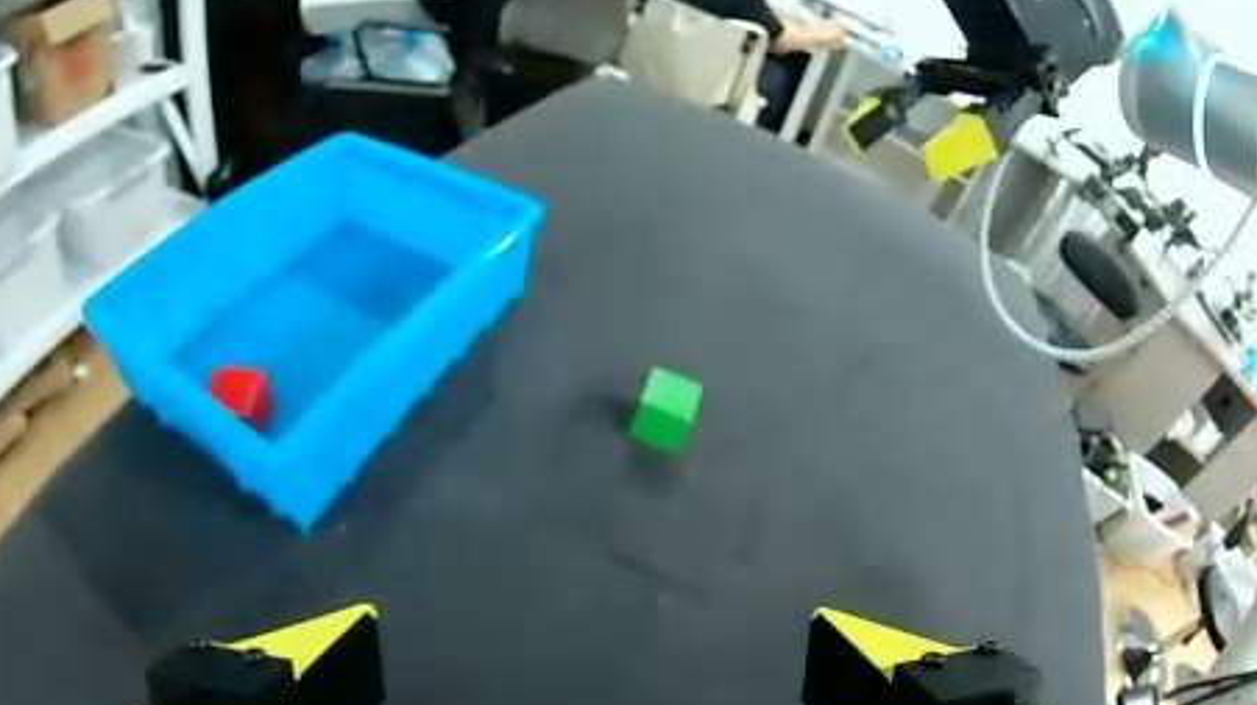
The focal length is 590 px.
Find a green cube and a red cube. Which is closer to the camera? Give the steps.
Green cube: pixel (670, 394), depth ≈ 32.3 cm
Red cube: pixel (243, 388), depth ≈ 25.5 cm
Compare the depths: 25.5 < 32.3
Closer to the camera: red cube
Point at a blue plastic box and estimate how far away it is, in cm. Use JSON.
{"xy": [360, 263], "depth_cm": 37.8}
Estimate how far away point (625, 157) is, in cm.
57.6
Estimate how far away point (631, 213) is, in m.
0.500
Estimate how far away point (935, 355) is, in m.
0.473
